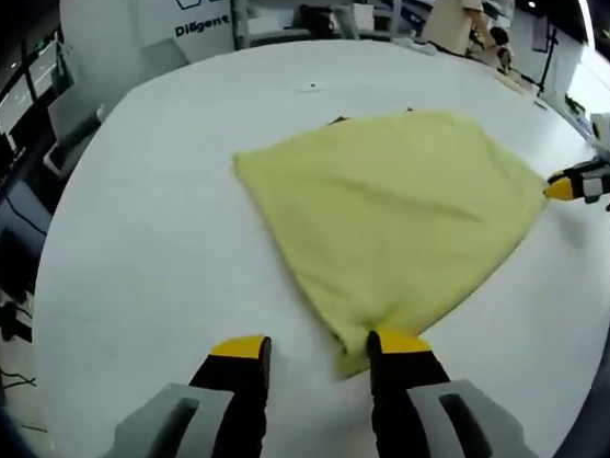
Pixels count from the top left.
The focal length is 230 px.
Check which of the white table at [147, 242] and the spot at pixel [322, 156] is farther from the camera. Answer: The spot at pixel [322, 156] is the farther one.
Check which of the yellow garment at [393, 213] and the spot at pixel [320, 365] is farther from the camera. Answer: The yellow garment at [393, 213] is the farther one.
Check which of the spot at pixel [346, 195] and the spot at pixel [237, 163] is farther from the camera. Answer: The spot at pixel [237, 163] is the farther one.
Check which of the spot at pixel [296, 261] and the spot at pixel [357, 191] is farther from the camera. Answer: The spot at pixel [357, 191] is the farther one.
